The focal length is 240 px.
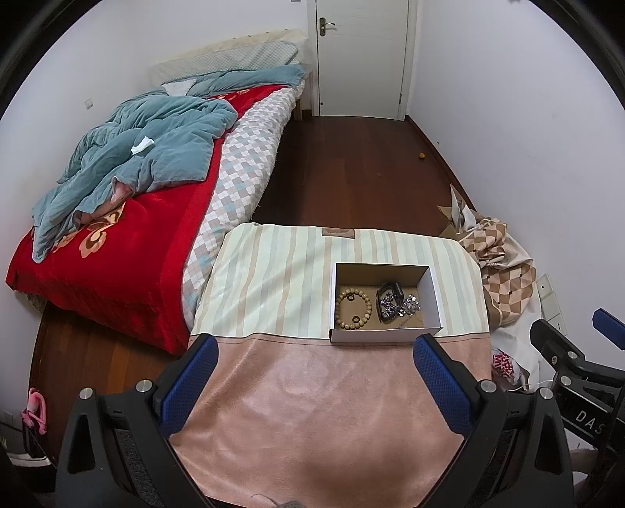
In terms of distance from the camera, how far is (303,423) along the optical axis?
0.325m

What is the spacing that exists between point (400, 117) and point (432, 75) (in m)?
0.757

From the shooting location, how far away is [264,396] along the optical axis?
1.152 ft

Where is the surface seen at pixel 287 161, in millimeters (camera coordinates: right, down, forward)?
(-185, -721, 1556)

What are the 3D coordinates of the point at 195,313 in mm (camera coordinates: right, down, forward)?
(-252, 103, 457)

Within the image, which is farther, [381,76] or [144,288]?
[381,76]

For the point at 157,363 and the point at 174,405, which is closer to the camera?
the point at 174,405

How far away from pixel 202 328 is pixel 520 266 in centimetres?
104.4

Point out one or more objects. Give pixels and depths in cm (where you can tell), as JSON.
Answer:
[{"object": "silvery chain", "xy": [408, 306]}, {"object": "table cloth", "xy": [313, 410], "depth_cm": 33.9}, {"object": "wooden bead bracelet", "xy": [353, 309]}, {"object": "dark bracelet", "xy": [388, 299]}, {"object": "bed", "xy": [116, 250], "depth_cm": 46.7}, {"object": "cardboard box", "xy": [433, 297], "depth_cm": 37.9}]

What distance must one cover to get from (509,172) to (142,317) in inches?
59.25

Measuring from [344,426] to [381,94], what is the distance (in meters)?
2.506

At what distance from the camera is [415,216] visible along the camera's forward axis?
1.238 meters

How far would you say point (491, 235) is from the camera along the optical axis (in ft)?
2.338

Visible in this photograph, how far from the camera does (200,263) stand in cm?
47.9

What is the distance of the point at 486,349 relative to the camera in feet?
1.224

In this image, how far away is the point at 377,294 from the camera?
0.441 metres

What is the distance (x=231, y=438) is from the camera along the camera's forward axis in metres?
0.305

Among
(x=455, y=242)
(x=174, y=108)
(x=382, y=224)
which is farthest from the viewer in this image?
(x=382, y=224)
